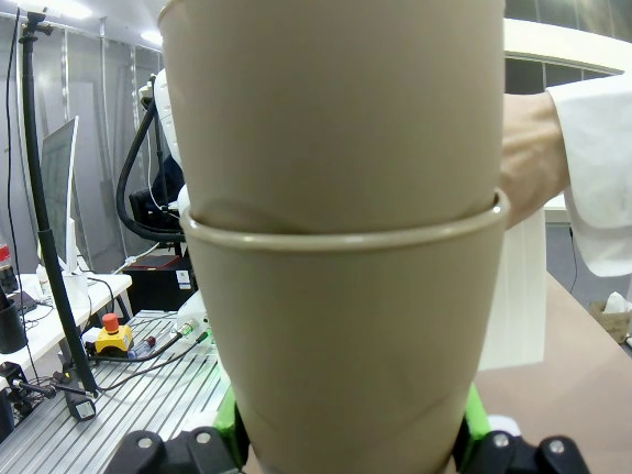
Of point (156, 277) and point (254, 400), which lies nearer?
point (254, 400)

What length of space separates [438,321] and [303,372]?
0.028 metres

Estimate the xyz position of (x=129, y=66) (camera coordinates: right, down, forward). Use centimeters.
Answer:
(-206.8, -190.8, 374.2)

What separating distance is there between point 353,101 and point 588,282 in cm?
362.1

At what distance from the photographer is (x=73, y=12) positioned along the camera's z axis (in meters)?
2.621

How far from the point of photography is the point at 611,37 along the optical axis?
4644 millimetres

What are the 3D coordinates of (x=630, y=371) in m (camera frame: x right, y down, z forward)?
(0.472, 0.194, 0.429)

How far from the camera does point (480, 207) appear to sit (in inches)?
2.74

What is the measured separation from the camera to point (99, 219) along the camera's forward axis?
343.4 cm

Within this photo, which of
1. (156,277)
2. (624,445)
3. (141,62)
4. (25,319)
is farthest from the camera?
(141,62)

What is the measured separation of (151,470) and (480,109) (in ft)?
0.348

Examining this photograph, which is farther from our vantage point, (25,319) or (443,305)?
(25,319)

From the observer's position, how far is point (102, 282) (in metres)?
1.026

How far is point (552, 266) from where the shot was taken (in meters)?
3.275

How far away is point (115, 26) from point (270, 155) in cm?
448.6

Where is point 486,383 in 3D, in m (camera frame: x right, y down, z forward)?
(0.234, 0.198, 0.477)

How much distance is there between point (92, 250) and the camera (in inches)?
131.00

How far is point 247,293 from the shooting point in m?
0.071

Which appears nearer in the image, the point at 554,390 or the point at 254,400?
the point at 254,400

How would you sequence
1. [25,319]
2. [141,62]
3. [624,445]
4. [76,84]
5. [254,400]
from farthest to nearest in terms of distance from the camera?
[141,62] > [76,84] > [25,319] > [624,445] > [254,400]

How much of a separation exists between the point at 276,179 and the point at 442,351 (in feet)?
0.153

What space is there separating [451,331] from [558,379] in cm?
52.3

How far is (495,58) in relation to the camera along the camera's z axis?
0.063m
